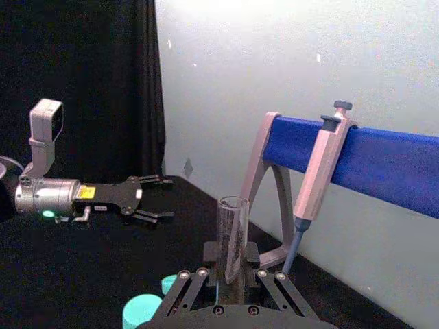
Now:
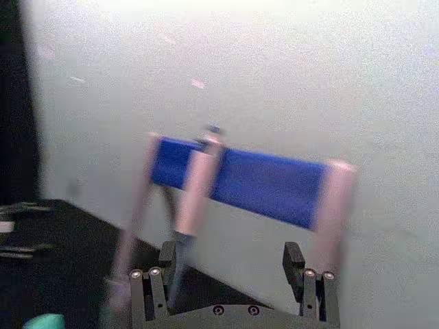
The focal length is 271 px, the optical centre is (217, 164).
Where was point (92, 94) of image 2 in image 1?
[207, 77]
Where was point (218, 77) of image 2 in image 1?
[341, 47]
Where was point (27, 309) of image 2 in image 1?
[156, 265]
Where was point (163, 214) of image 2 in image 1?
[272, 196]
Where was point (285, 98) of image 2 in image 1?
[435, 62]
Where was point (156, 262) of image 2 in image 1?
[263, 242]
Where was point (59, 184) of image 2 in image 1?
[177, 162]
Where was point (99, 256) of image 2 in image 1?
[211, 229]
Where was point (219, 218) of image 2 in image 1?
[335, 204]
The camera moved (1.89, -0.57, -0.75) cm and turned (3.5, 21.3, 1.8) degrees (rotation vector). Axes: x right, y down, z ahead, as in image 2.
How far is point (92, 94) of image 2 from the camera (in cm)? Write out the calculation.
In image 1: (207, 77)
Lens distortion: small
With the camera's turn undone = (207, 77) rotated by (-3.5, -21.3, -1.8) degrees = (98, 90)
Shift in x = 98 − 92 = 6 px, too small to triangulate
Depth by eye ≈ 69.6 cm
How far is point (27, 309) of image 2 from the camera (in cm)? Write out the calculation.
In image 1: (156, 265)
Lens distortion: small
With the camera's turn undone = (156, 265) rotated by (-3.5, -21.3, -1.8) degrees = (35, 309)
Shift in x = 35 − 27 = 8 px, too small to triangulate
Depth by eye ≈ 40.1 cm
